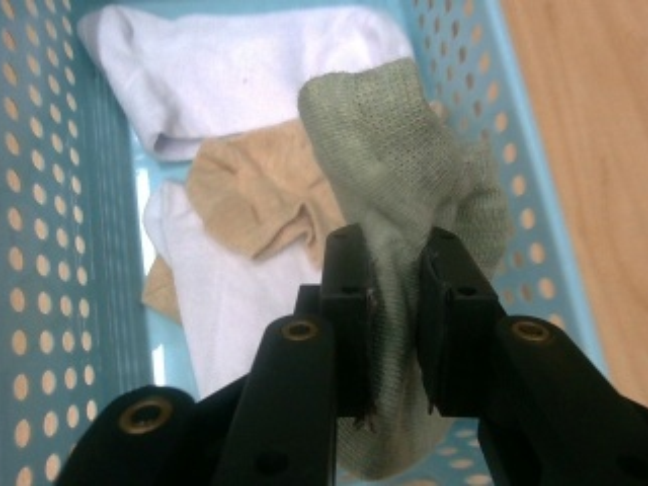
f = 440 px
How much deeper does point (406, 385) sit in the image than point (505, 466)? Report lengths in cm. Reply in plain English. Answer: Looks like 2.5 cm.
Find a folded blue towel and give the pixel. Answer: I can't tell, because I don't see any folded blue towel.
